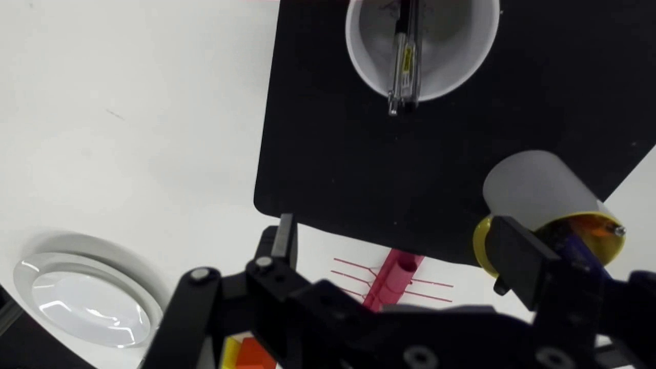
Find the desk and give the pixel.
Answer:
[127, 154]

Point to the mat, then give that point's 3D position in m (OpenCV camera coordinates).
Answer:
(368,169), at (0.050, -0.015, 0.383)

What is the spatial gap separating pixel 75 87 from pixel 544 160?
478mm

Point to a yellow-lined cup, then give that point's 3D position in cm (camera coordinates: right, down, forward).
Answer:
(533, 189), at (18.5, 0.5, 30.7)

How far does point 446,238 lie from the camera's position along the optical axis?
42.3cm

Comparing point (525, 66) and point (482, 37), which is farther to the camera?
point (525, 66)

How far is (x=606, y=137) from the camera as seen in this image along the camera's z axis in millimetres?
334

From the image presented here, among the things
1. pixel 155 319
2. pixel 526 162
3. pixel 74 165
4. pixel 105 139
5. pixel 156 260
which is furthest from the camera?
pixel 155 319

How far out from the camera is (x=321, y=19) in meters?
0.303

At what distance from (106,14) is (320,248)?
1.115 feet

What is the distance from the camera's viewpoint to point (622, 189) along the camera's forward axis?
0.365 metres

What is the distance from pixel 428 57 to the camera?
29.2 centimetres

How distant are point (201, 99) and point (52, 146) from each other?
0.209m

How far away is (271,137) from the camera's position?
0.375 metres

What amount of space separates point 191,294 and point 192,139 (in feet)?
1.049

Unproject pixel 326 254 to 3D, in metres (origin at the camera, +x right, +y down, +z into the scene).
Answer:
(0.005, 0.095, 0.467)

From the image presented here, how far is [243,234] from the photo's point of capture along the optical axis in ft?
1.522

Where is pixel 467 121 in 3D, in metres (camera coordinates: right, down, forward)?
(0.140, -0.060, 0.340)

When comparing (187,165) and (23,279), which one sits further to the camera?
(23,279)

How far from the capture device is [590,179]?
1.182 feet
